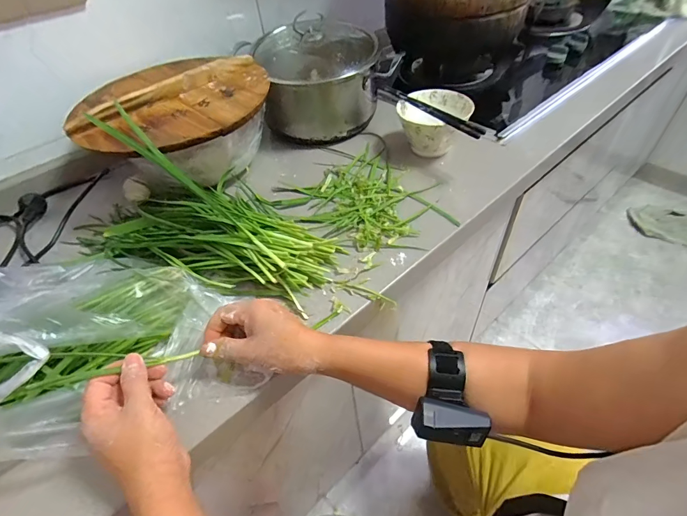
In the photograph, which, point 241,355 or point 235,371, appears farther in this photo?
point 235,371

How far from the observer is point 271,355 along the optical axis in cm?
36.1

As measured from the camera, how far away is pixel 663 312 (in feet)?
4.062

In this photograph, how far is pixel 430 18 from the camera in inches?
30.14

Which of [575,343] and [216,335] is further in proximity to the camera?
[575,343]

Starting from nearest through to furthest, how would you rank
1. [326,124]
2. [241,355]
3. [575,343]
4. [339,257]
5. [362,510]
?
[241,355], [339,257], [326,124], [362,510], [575,343]

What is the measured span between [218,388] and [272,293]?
5.14 inches

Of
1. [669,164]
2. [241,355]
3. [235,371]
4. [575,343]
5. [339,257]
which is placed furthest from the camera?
[669,164]

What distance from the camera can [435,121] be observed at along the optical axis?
58.3cm

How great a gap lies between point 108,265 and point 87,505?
0.288 metres

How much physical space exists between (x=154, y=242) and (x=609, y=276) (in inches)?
59.20

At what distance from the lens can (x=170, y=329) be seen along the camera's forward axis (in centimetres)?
42.4

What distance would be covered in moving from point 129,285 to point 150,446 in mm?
194

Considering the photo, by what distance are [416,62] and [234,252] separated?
690 mm

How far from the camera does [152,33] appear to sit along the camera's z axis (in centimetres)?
72.0

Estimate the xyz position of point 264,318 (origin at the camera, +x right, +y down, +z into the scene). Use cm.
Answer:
(-8.0, 6.1, 37.5)

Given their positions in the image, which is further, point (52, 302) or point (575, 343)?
point (575, 343)

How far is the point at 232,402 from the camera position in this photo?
386mm

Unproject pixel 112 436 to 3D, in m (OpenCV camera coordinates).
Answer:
(-0.192, 0.148, 0.306)

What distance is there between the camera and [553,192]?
156.6 cm

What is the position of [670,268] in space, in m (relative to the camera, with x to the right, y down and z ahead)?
(1.185, 0.038, 1.339)

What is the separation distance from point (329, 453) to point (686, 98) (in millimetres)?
1728

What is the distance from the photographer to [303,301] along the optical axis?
464mm
